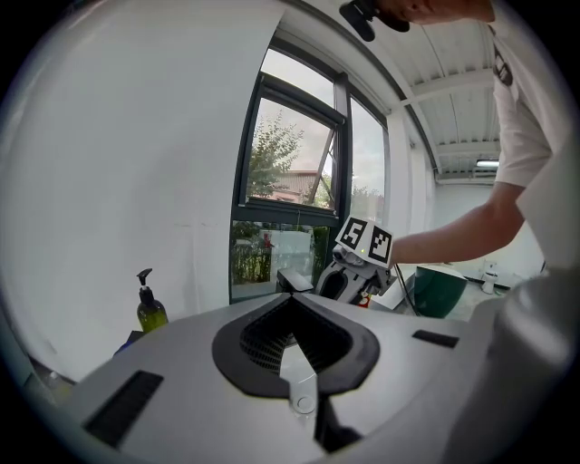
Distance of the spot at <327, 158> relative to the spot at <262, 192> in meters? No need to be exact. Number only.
0.59
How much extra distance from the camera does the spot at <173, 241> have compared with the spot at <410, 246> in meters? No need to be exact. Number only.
0.07
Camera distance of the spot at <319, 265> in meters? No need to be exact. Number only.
1.09
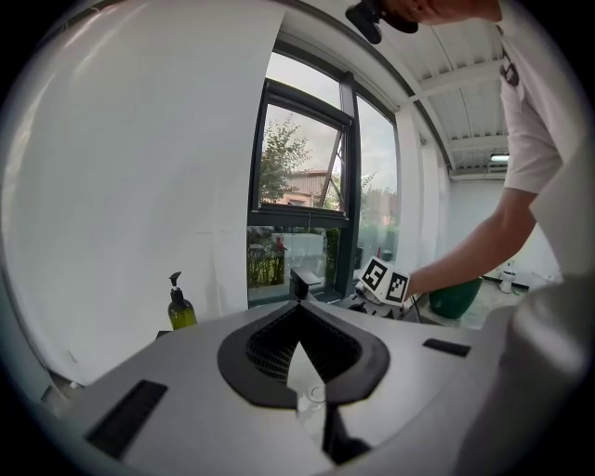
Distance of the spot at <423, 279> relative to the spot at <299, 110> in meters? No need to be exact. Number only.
1.13
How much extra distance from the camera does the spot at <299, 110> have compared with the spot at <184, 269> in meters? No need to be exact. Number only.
0.43
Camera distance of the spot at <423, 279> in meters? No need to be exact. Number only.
0.24
